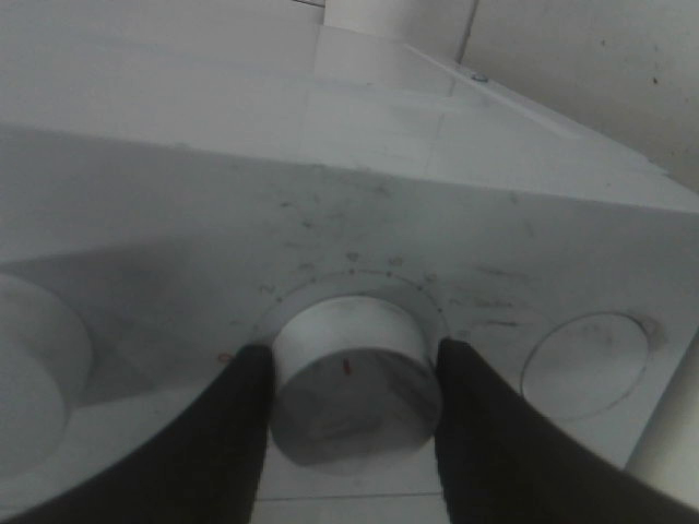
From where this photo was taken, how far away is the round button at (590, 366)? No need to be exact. About 14 centimetres
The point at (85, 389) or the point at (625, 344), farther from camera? The point at (625, 344)
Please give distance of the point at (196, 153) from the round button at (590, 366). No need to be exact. About 11 centimetres
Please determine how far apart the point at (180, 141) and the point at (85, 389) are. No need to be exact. About 6 centimetres
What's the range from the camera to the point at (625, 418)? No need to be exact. About 15 centimetres
